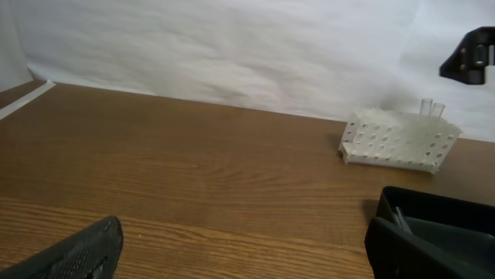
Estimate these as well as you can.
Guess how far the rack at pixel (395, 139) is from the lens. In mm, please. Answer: 453 mm
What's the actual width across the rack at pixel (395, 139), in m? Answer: 0.10 m
